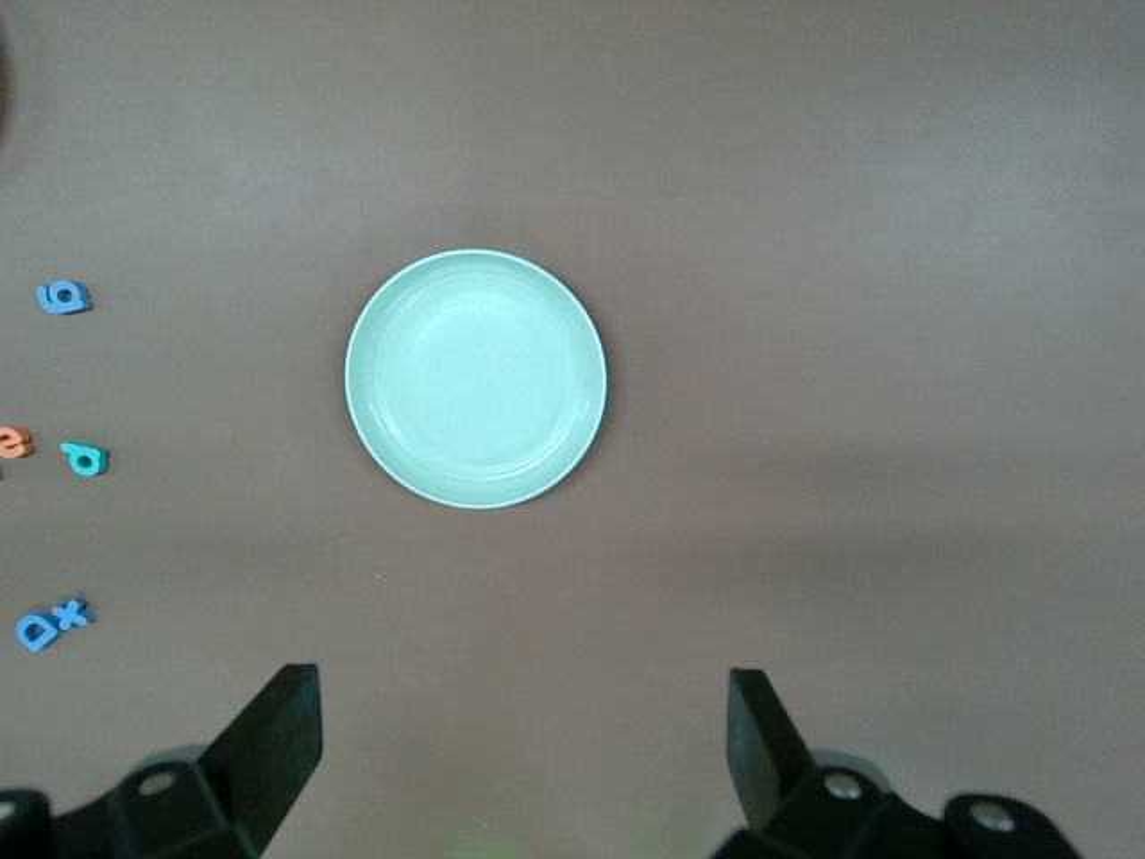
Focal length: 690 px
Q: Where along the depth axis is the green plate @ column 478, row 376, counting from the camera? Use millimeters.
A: 548 millimeters
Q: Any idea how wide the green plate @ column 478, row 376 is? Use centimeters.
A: 20.0 centimeters
